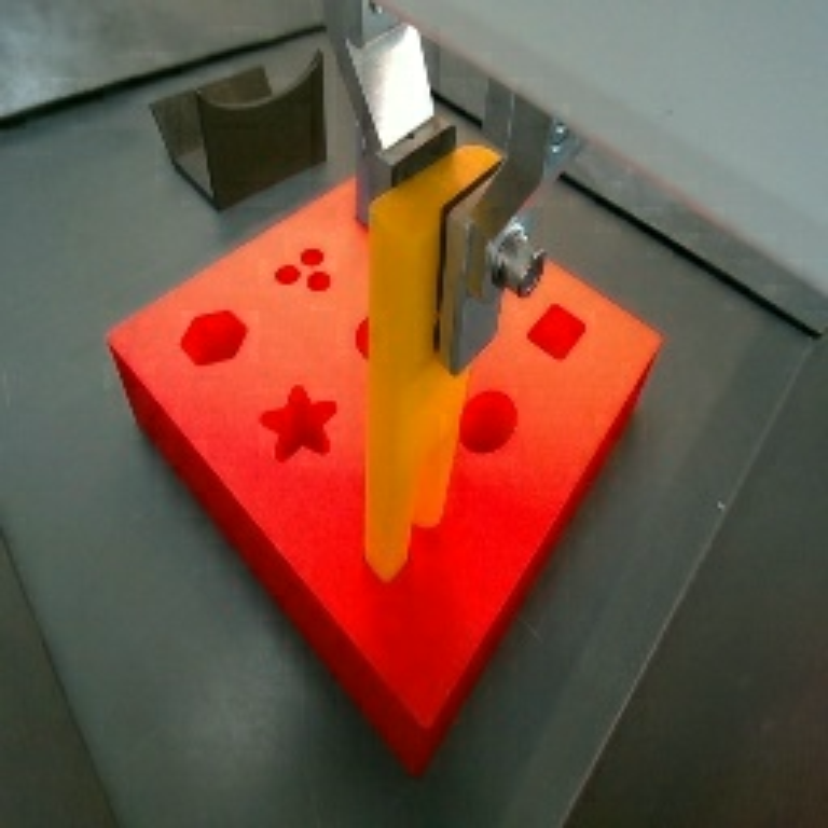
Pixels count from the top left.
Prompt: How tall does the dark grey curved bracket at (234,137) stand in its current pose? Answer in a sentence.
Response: The dark grey curved bracket at (234,137) stands 6.7 cm high.

